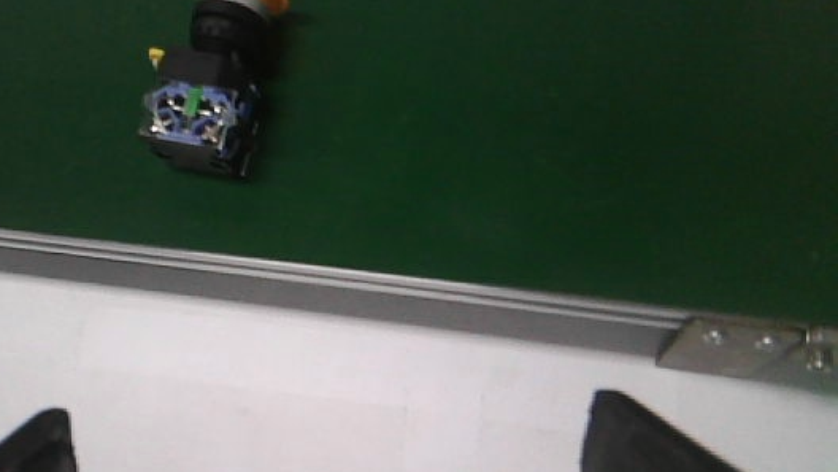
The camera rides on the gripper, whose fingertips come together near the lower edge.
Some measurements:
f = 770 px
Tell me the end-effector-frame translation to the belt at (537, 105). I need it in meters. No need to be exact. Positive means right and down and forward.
(0.07, -0.02, 0.18)
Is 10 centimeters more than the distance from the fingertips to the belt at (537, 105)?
No
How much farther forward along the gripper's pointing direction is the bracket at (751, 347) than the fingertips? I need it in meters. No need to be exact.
0.13
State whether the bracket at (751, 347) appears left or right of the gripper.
right
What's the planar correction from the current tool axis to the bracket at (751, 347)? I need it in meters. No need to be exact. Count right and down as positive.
(0.14, 0.05)
